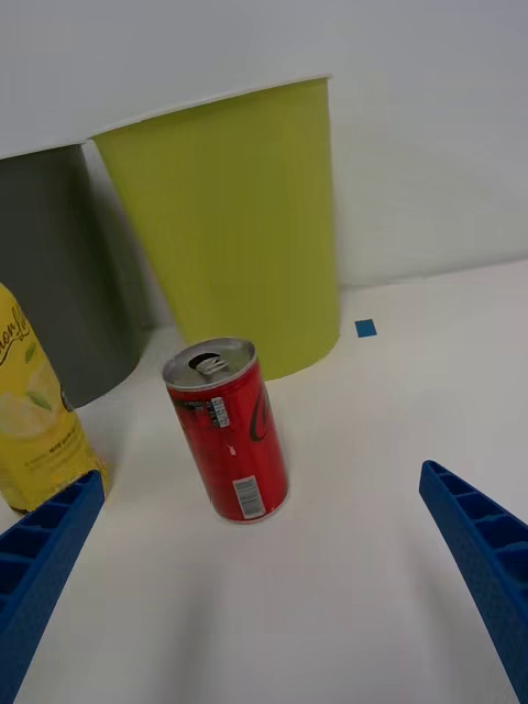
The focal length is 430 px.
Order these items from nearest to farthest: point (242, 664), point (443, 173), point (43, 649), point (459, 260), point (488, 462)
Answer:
point (242, 664), point (43, 649), point (488, 462), point (443, 173), point (459, 260)

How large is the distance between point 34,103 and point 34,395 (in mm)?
360

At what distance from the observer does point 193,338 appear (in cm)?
40.8

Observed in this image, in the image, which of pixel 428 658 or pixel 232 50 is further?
pixel 232 50

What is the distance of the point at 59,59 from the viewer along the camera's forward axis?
427mm

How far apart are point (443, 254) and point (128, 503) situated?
44.3 centimetres

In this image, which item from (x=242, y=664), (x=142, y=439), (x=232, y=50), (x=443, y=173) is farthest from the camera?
(x=443, y=173)

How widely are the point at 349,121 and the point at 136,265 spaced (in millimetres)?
287

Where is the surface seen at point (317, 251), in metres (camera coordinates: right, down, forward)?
(0.046, -0.086, 0.363)

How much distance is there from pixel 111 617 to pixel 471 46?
553 millimetres

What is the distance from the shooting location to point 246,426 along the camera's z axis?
22.9 cm

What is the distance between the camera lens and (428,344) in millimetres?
396

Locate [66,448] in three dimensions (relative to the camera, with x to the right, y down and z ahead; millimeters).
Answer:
(-126, 61, 277)

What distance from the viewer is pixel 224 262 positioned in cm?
33.9

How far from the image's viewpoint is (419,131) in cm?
45.2

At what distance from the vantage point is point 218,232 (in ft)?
1.066

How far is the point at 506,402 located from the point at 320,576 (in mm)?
187

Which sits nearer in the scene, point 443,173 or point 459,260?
point 443,173

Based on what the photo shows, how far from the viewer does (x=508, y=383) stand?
0.325 metres

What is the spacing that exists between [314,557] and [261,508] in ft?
0.137

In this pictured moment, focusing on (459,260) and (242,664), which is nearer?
(242,664)

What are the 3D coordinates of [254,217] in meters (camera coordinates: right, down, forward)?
(-0.006, -0.101, 0.321)

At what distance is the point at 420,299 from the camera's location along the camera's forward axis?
0.478 m
